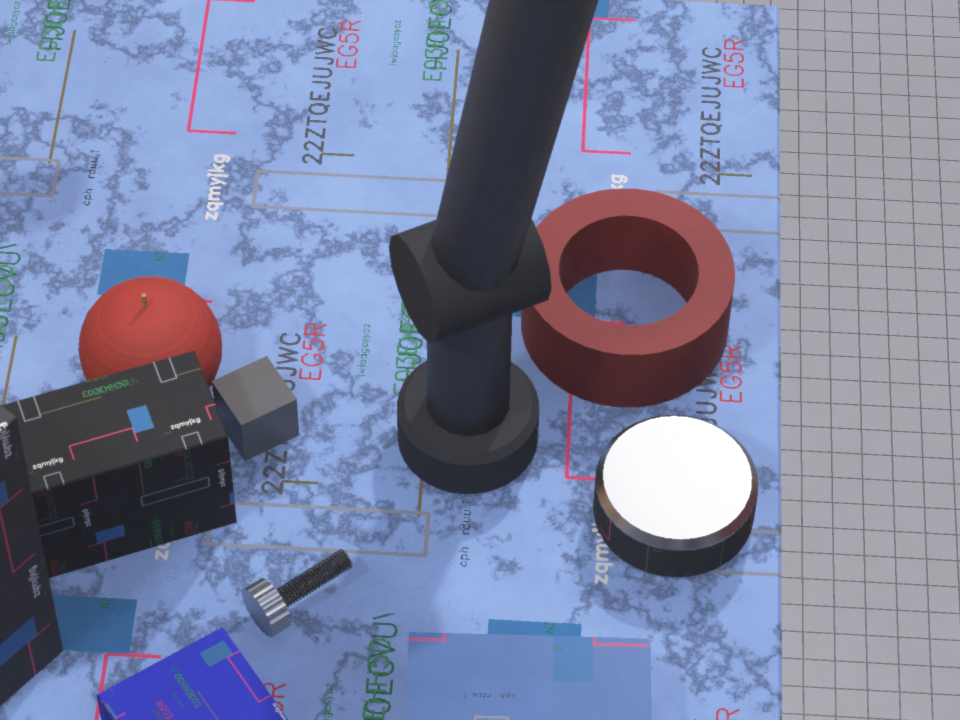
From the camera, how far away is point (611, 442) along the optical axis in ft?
5.054

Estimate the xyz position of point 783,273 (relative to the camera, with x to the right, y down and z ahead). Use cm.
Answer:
(26.0, -7.4, 251.2)

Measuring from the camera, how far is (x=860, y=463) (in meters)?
2.394

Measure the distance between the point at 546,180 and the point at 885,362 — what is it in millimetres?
830

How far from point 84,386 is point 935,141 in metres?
1.275

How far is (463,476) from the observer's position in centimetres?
154.1

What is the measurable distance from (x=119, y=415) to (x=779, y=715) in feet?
1.204

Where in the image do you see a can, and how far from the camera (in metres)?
[675, 496], 1.518 metres

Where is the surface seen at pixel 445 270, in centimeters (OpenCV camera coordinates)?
(-1.7, -4.4, 142.7)

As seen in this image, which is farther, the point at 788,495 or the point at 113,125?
the point at 788,495

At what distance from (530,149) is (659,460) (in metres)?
0.283

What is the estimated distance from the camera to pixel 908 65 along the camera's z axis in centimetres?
265.7

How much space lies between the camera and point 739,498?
151.7 cm

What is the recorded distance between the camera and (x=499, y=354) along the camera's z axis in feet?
4.898

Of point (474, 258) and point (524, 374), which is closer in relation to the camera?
point (474, 258)

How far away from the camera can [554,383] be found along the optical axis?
5.259 ft

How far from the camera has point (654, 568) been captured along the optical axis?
1520mm

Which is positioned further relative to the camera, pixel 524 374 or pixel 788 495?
pixel 788 495
